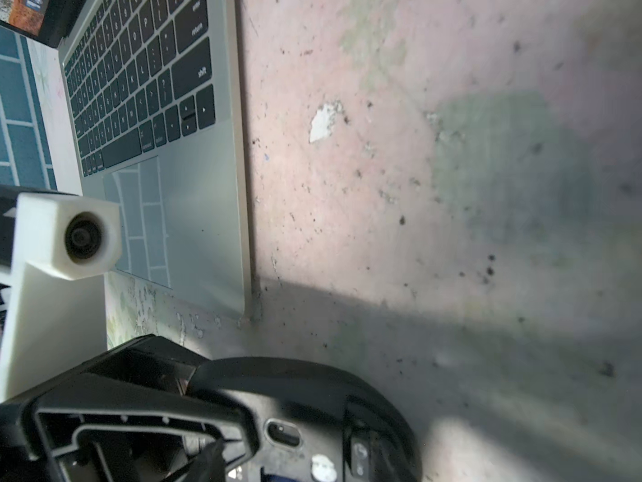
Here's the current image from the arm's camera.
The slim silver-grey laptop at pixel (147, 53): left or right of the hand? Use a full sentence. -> To line up with the slim silver-grey laptop at pixel (147, 53), the gripper must shift left.
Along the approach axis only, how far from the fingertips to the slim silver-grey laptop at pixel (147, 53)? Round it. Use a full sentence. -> Depth-wise, along the approach, the slim silver-grey laptop at pixel (147, 53) lies in front of the fingers by 16 cm.
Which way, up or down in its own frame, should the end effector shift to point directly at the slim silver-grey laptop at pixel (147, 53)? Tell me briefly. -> It's up.
